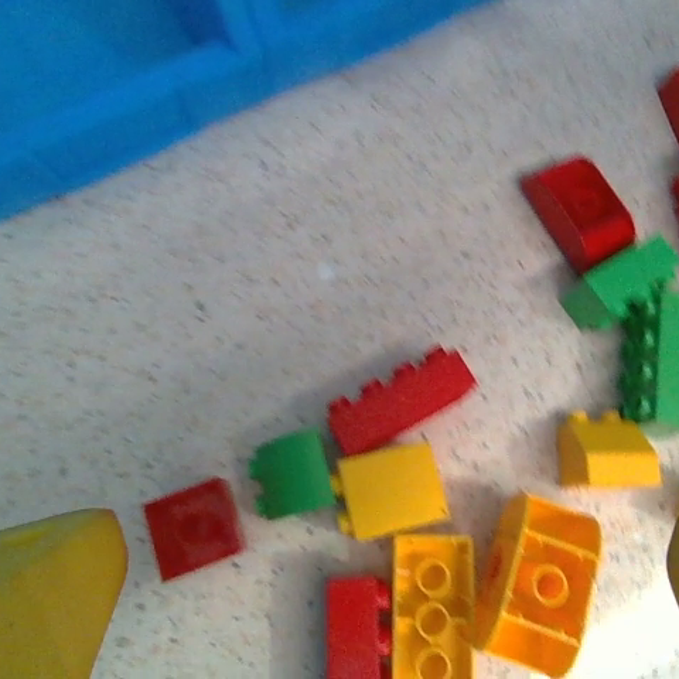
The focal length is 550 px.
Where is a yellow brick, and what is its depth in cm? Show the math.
Location: (389, 488)
Opposite edges: (344, 502), (440, 477)
Size in pixels = √((440 − 344)² + (502 − 477)²) = 99 px
Real size ≈ 3.9 cm
Distance = focal length × real size / size in pixels = 550 × 3.9 / 99 = 21.7 cm
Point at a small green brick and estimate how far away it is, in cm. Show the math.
Location: (290, 473)
Opposite edges: (283, 435), (298, 513)
Size in pixels = √((298 − 283)² + (513 − 435)²) = 79 px
Real size ≈ 3.1 cm
Distance = focal length × real size / size in pixels = 550 × 3.1 / 79 = 21.6 cm
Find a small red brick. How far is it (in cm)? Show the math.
Location: (193, 528)
Opposite edges: (153, 543), (236, 512)
Size in pixels = √((236 − 153)² + (543 − 512)²) = 89 px
Real size ≈ 3.4 cm
Distance = focal length × real size / size in pixels = 550 × 3.4 / 89 = 21.0 cm
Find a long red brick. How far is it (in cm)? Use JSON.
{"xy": [401, 399], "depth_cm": 23.1}
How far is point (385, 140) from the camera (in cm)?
30.6
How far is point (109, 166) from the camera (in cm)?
26.3
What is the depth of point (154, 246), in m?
0.277
